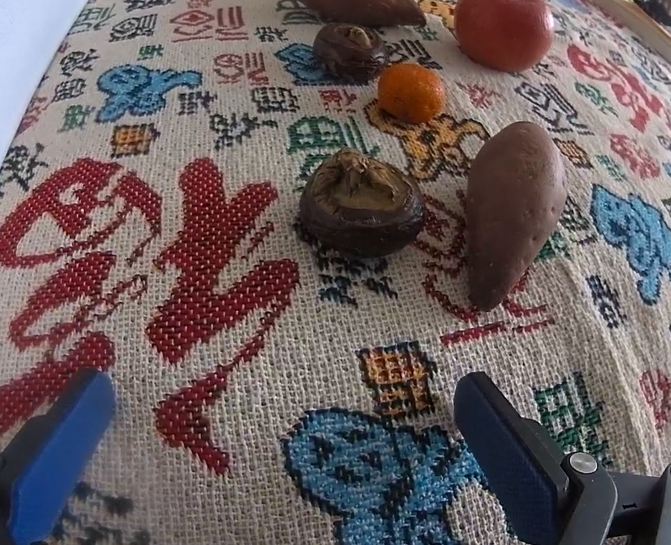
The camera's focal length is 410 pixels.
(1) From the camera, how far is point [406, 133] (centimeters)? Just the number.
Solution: 18.4
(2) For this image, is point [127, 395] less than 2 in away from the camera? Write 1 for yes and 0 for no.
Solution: 0
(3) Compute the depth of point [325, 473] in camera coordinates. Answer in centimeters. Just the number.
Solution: 10.3
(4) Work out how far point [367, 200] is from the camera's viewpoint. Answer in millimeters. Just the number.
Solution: 127
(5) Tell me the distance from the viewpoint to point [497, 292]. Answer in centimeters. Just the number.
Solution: 13.1
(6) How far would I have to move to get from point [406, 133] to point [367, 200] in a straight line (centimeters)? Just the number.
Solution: 7.6
